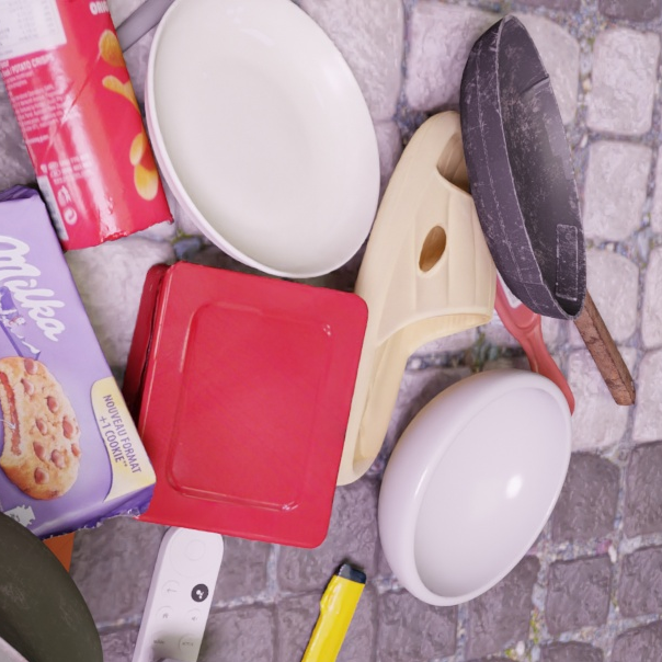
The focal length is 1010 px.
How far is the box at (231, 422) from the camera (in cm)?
60.9
